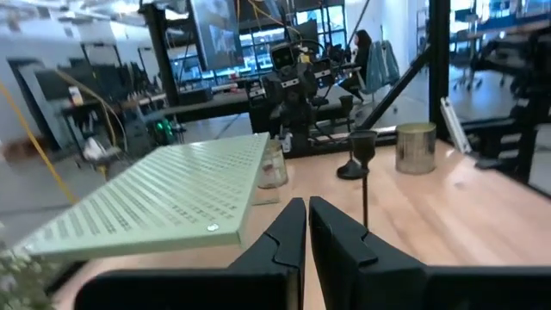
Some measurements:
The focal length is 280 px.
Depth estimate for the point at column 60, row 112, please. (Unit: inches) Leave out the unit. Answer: 157.7
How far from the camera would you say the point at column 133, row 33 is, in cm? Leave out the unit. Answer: 472.9
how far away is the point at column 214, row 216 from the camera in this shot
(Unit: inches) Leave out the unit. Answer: 9.8
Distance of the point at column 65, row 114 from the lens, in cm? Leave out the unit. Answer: 382.3
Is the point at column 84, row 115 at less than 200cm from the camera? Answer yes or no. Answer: No
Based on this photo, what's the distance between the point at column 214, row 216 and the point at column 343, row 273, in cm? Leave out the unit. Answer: 19.6
